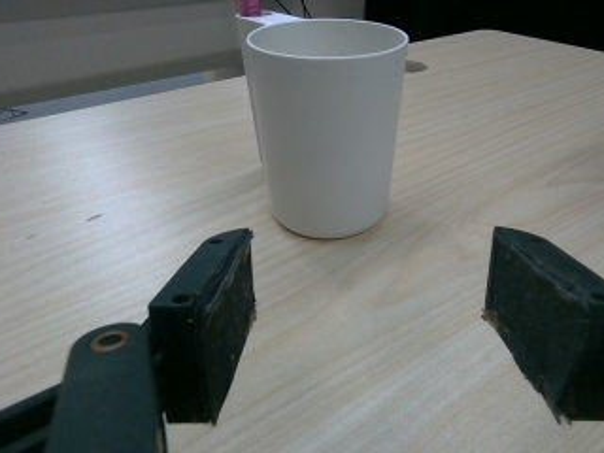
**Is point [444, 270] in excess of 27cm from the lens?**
no

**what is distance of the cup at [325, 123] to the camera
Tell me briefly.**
18.0cm.

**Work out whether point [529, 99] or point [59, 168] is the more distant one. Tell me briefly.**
The more distant is point [529, 99].

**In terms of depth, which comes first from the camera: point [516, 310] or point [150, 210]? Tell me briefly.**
Looks like point [516, 310].

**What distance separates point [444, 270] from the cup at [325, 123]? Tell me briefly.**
That's roughly 9.2cm.

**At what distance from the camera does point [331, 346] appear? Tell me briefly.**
I'd say 16.8cm.

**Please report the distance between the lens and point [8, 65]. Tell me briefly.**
Depth: 131.1cm.

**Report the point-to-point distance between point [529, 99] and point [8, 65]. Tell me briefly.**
~149.1cm

